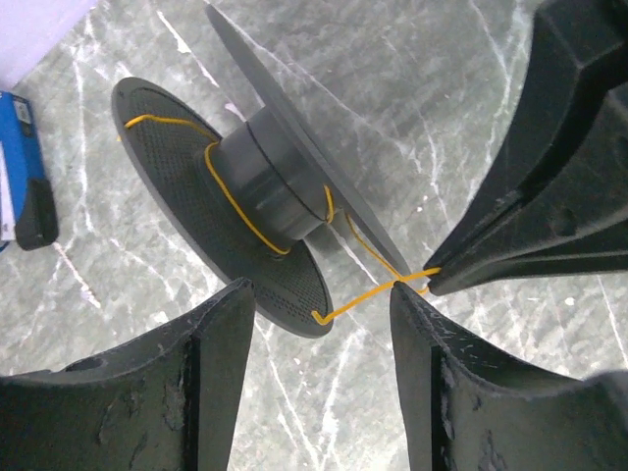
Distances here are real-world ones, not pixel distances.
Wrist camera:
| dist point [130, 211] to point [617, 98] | 406mm. |
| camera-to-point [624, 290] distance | 329mm. |
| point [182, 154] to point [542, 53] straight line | 184mm. |
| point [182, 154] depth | 233mm. |
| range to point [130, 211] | 412mm. |
